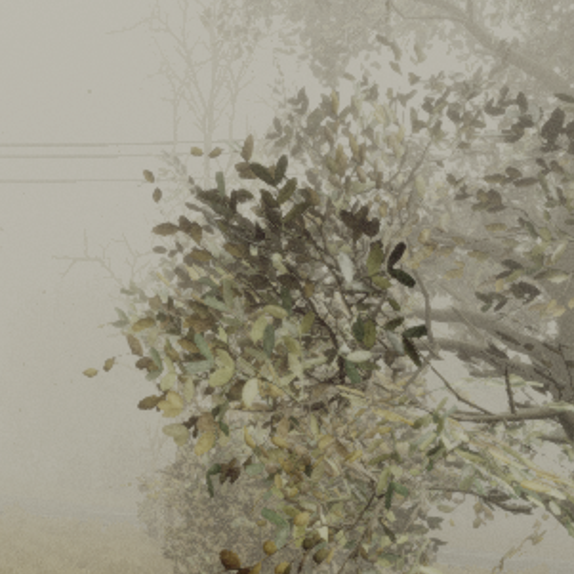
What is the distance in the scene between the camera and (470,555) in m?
24.4

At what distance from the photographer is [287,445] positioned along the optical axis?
12.3 ft

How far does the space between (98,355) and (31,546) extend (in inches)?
1201

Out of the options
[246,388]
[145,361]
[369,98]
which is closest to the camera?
[246,388]

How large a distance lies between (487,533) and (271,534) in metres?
34.5

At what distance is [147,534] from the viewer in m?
16.0

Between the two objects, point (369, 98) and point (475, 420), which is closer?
point (475, 420)

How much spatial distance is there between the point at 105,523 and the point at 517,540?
68.3ft

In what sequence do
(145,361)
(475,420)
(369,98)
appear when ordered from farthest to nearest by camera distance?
(369,98)
(475,420)
(145,361)

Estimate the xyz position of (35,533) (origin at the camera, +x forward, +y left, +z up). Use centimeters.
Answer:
(1488, 659, -641)

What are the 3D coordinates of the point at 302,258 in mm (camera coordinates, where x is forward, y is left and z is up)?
(4491, -63, 203)

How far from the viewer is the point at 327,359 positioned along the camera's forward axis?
4.36 m

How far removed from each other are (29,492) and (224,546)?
944 inches

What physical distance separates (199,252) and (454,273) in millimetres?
2936

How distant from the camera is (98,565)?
12.2 metres

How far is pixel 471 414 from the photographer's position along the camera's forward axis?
5.17m

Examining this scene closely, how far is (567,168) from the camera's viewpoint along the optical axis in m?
9.42

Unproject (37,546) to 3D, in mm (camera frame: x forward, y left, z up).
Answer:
(13385, 5881, -6079)

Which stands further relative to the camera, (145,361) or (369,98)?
(369,98)

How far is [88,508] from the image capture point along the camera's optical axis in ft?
78.4

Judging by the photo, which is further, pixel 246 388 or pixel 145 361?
pixel 145 361

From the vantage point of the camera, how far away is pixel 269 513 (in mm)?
3648
